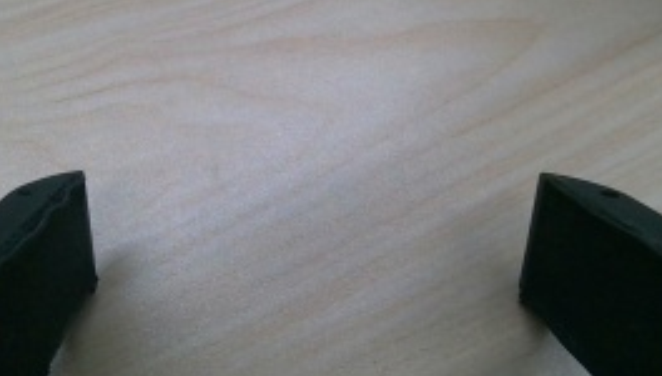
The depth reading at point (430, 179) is 116 mm.
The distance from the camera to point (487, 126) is 124 mm.
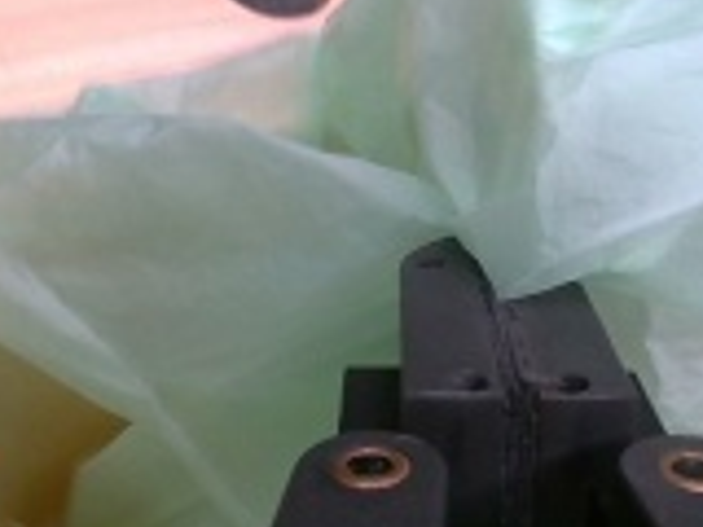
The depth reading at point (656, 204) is 115 mm.
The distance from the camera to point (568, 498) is 82 mm.
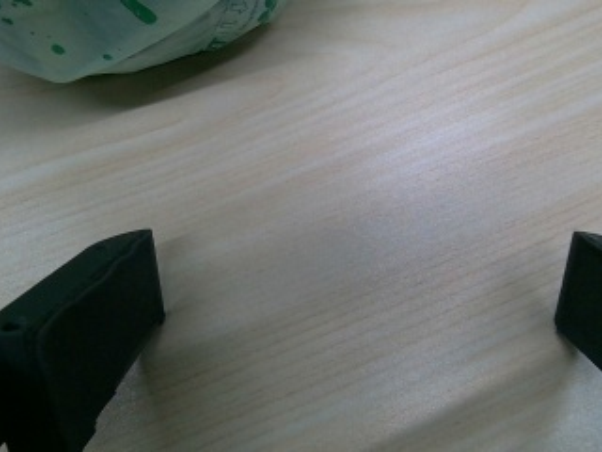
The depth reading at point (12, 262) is 107 mm.
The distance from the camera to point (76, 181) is 117 mm.
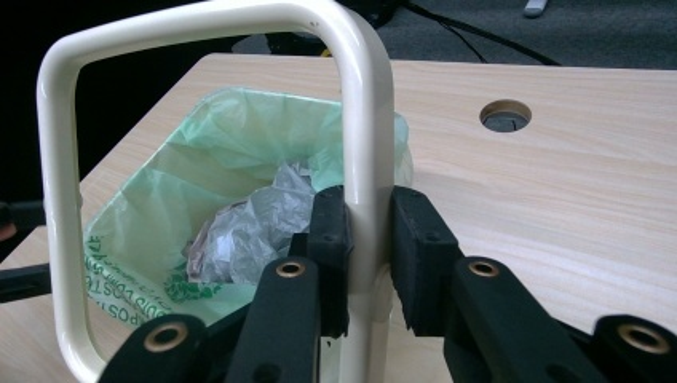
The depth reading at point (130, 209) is 246 mm.
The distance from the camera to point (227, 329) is 68 mm.
